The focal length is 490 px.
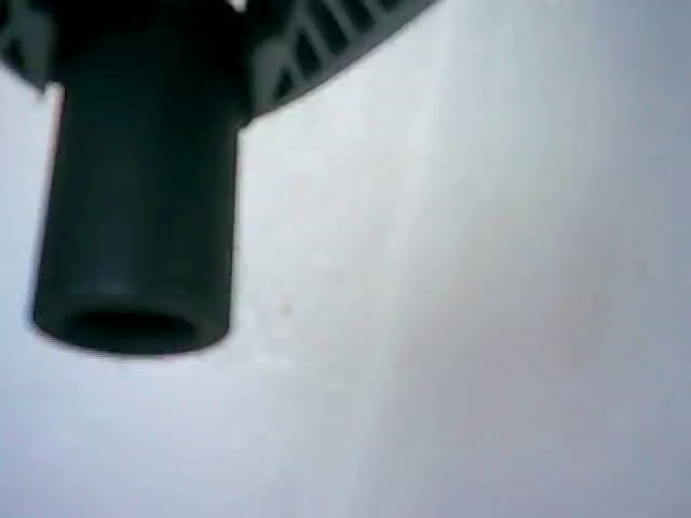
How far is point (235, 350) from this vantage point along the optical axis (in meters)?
0.286

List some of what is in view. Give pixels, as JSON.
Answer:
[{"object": "held sleeve", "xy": [135, 206]}]

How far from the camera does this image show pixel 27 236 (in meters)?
0.285
